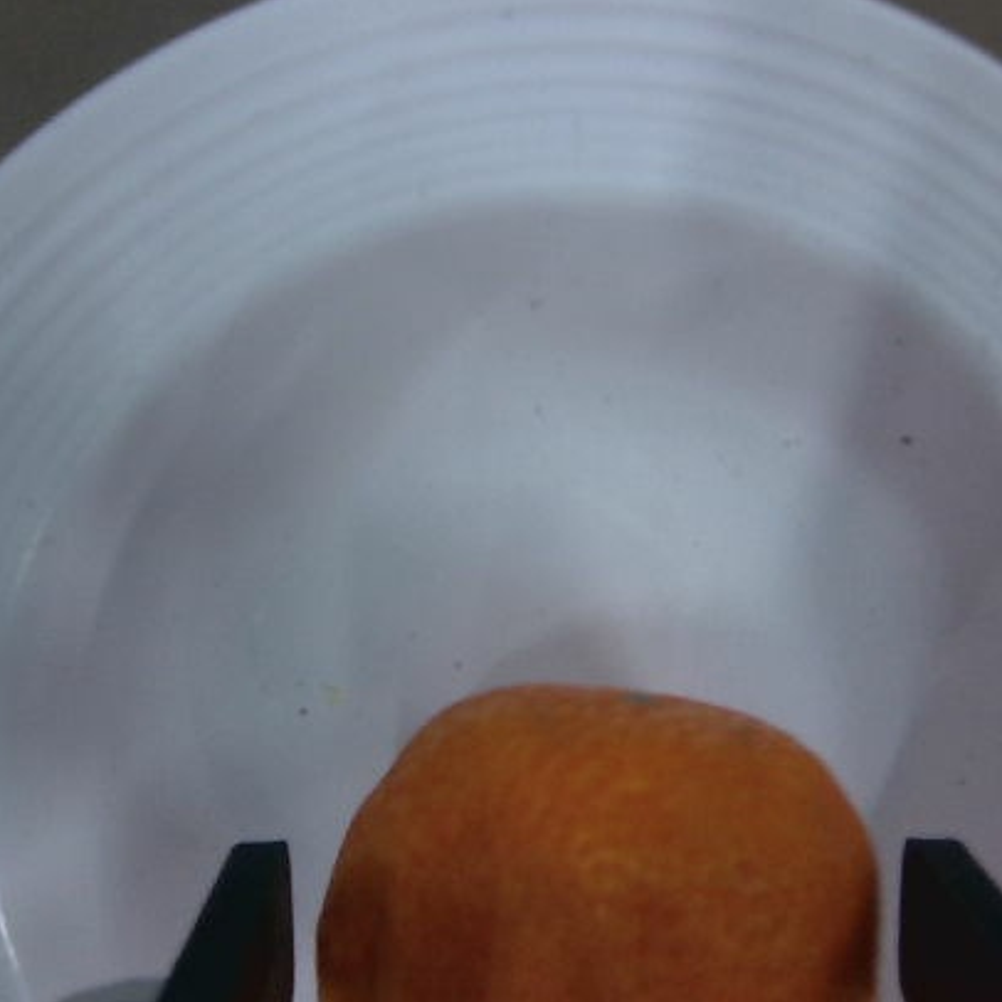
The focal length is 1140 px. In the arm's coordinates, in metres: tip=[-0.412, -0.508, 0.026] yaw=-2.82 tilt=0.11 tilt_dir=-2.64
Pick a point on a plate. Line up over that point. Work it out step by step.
Plate: pixel (630, 314)
Spot straight below the gripper: (586, 883)
Error right in the image ≈ 0.009 m
Error up in the image ≈ 0.079 m
Image right, in the arm's axes = (cos(yaw), sin(yaw)) = (cos(-2.82), sin(-2.82)) = (-0.949, -0.316)
Image up, in the arm's axes = (-sin(yaw), cos(yaw)) = (0.316, -0.949)
Move = error right × image right + error up × image up = 0.009 × (-0.949, -0.316) + 0.079 × (0.316, -0.949) = (0.016, -0.078) m
New position = tip + move = (-0.412, -0.508) + (0.016, -0.078) = (-0.396, -0.586) m
Distance to move = √(0.016² + (-0.078)²) = 0.080 m
Already lined up (within 0.02 m)? 0.080 ≥ 0.02, so no
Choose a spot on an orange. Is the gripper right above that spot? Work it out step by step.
Orange: pixel (586, 874)
Spot straight below the gripper: (586, 883)
Error right in the image ≈ -0.006 m
Error up in the image ≈ 0.017 m
Image right, in the arm's axes = (cos(yaw), sin(yaw)) = (cos(-2.82), sin(-2.82)) = (-0.949, -0.316)
Image up, in the arm's axes = (-sin(yaw), cos(yaw)) = (0.316, -0.949)
Move = error right × image right + error up × image up = -0.006 × (-0.949, -0.316) + 0.017 × (0.316, -0.949) = (0.011, -0.014) m
New position = tip + move = (-0.412, -0.508) + (0.011, -0.014) = (-0.401, -0.522) m
Distance to move = √(0.011² + (-0.014)²) = 0.018 m
Lined up (within 0.02 m)? 0.018 < 0.02, so yes
